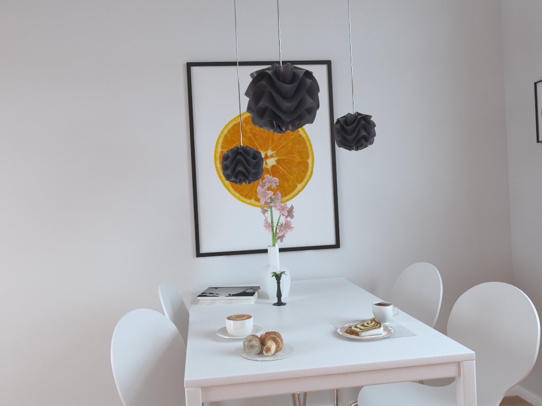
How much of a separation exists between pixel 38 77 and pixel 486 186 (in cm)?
256

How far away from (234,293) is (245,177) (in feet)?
1.95

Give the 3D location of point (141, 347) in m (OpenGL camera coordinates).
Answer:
(-0.40, -0.52, -1.62)

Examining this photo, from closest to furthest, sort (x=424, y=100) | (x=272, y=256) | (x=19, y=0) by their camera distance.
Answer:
(x=272, y=256), (x=19, y=0), (x=424, y=100)

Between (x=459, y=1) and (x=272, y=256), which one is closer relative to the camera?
(x=272, y=256)

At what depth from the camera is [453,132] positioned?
2724 millimetres

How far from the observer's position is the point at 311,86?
1854 millimetres

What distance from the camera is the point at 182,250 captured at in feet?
8.32

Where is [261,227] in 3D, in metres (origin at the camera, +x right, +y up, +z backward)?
(0.02, -0.16, -2.58)

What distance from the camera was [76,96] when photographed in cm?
247

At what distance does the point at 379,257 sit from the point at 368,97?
914 millimetres

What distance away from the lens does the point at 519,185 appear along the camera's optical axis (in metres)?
2.68

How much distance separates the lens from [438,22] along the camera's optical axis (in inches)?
107

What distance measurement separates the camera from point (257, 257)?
2.58m

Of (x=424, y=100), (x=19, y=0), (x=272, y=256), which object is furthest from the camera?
(x=424, y=100)

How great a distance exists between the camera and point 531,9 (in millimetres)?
2516

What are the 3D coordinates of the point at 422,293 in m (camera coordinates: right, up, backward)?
(0.82, -0.48, -2.33)

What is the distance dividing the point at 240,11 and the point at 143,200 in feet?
3.80

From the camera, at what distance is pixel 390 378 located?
1.33 metres

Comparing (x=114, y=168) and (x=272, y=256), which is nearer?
(x=272, y=256)

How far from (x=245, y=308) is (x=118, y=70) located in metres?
1.43

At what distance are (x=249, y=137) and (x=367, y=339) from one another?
4.56 feet
